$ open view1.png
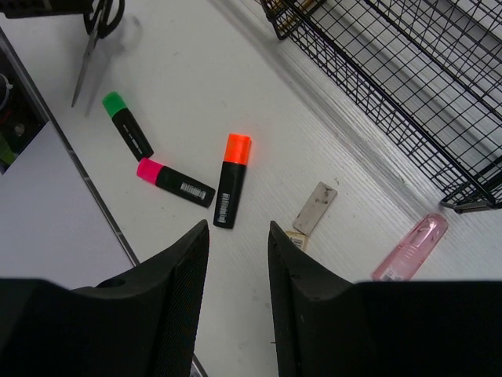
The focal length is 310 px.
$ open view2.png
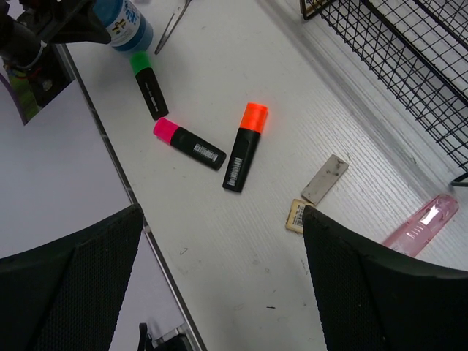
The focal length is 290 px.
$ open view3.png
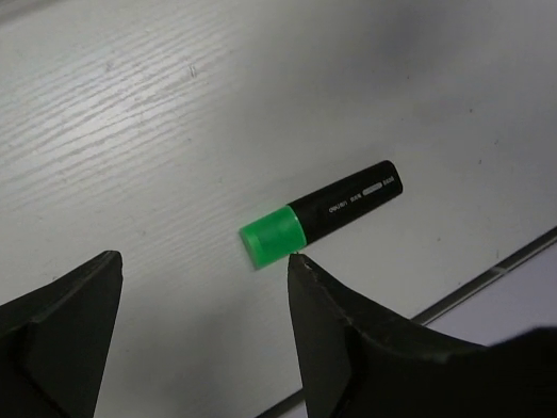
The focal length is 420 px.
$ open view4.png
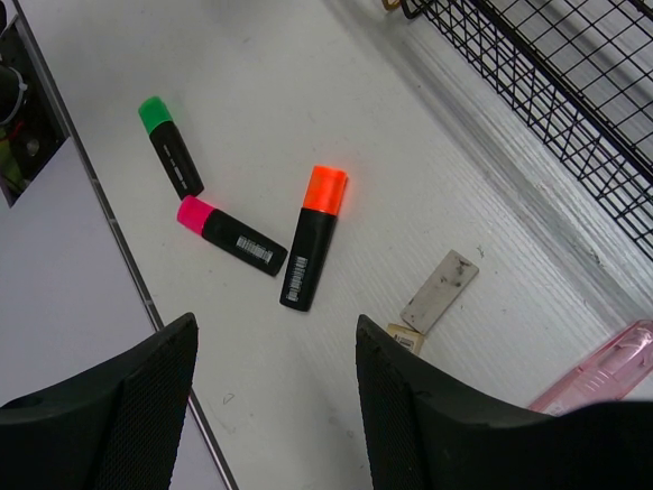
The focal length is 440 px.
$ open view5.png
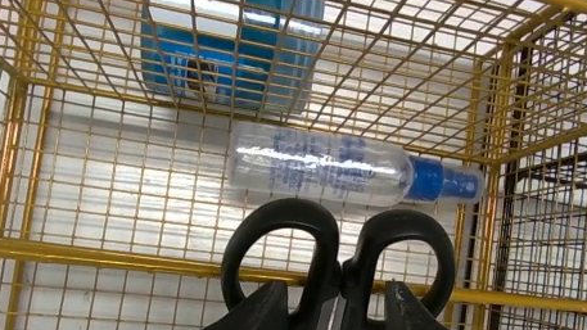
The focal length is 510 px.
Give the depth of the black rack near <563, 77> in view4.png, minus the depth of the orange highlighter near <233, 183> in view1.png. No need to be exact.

-8 cm

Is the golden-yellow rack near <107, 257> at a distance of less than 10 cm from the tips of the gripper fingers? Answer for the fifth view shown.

yes

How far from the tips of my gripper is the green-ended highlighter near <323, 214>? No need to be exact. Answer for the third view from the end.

12 cm

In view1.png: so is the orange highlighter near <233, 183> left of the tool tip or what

yes

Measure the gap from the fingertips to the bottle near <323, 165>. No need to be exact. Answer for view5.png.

12 cm

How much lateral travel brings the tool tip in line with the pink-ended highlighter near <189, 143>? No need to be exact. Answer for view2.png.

left 5 cm

